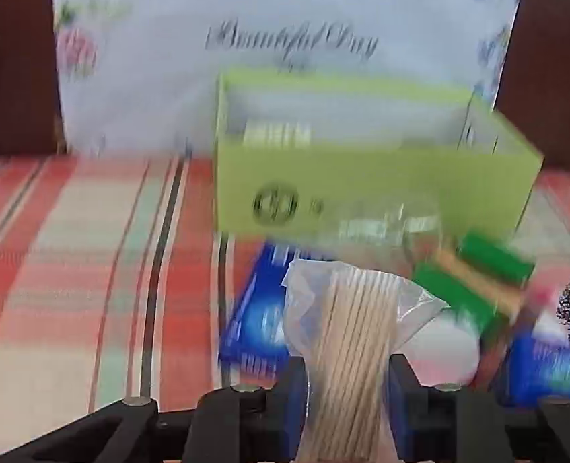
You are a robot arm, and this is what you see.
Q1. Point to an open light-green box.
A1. x=375, y=186

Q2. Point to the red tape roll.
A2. not visible

